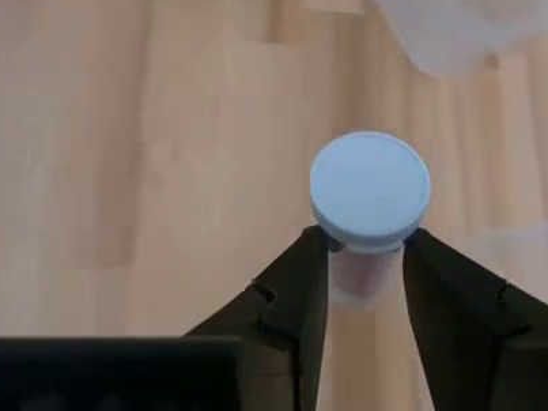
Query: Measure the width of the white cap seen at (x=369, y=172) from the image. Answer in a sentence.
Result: I'd put it at 2.5 cm.
